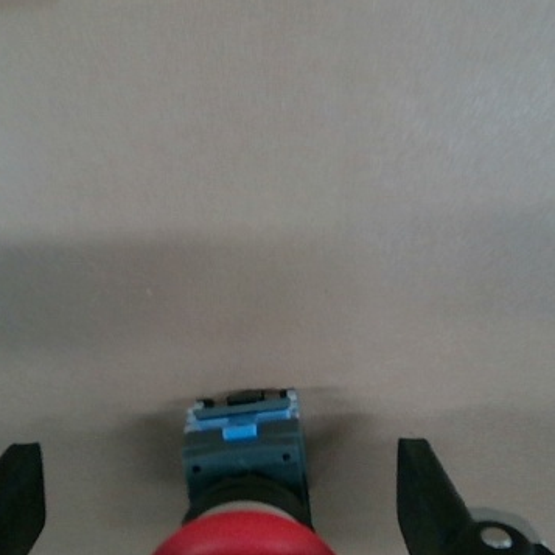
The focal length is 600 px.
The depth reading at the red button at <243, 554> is 106 mm.
